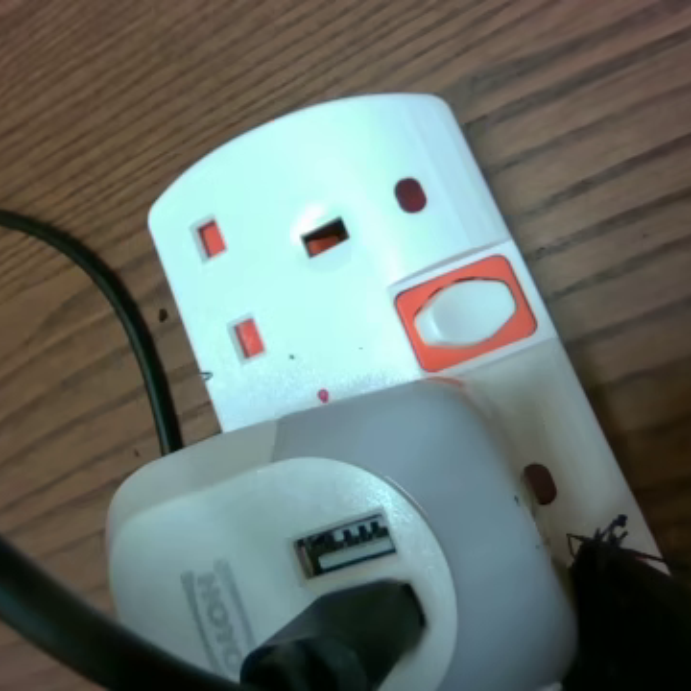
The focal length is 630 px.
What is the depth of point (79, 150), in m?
0.174
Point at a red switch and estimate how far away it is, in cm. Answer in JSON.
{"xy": [461, 319], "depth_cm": 10.9}
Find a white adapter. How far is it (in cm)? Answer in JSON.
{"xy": [333, 538], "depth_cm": 8.1}
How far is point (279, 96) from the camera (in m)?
0.150
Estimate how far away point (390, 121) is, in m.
0.115
